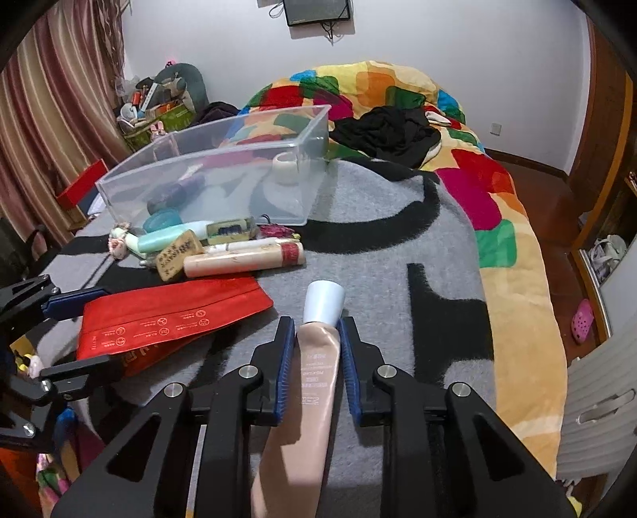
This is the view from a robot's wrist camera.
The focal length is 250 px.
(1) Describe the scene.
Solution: A robot's black grippers reach over a bed with a grey and black blanket and a colourful quilt. A clear plastic bin, several small toiletries, a red packet and a beige tube with a white cap lie on the bed. Striped curtains hang on the left, and a pale wall is behind.
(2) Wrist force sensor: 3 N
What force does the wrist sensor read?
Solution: The wrist force sensor reads 3 N.
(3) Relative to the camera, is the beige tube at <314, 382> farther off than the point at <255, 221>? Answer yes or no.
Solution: No.
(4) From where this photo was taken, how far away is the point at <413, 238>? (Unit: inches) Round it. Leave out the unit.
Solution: 7
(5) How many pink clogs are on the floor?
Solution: Just one.
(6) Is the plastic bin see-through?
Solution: Yes, it is.
